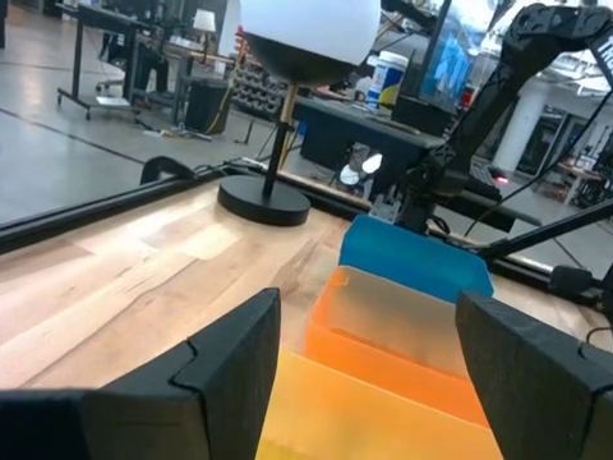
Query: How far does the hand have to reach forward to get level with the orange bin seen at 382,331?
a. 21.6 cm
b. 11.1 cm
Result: a
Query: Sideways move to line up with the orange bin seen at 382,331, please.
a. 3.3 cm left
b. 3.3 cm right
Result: b
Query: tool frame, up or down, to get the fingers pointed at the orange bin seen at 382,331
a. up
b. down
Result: b
